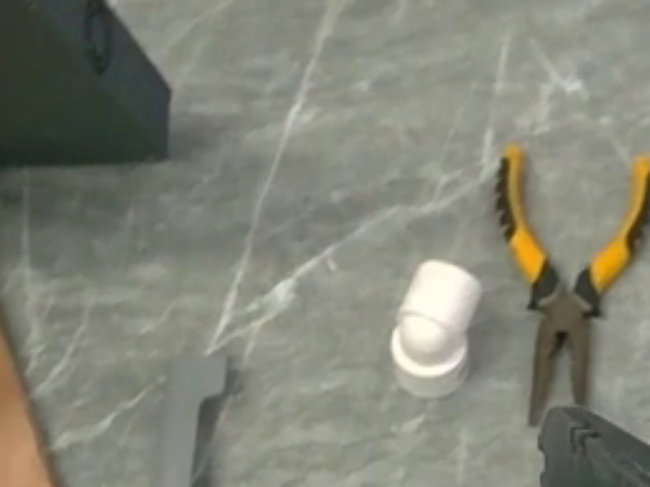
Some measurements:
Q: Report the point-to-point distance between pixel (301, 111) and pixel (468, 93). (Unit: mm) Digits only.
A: 98
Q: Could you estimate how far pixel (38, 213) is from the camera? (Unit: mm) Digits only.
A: 638
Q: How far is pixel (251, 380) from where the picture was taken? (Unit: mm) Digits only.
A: 568
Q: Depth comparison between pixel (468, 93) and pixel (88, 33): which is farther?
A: pixel (468, 93)
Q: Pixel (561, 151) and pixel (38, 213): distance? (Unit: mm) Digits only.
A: 304
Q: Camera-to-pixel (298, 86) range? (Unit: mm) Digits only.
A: 661
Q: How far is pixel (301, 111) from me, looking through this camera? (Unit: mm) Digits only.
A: 652
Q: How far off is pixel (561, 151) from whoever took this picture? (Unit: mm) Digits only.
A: 615
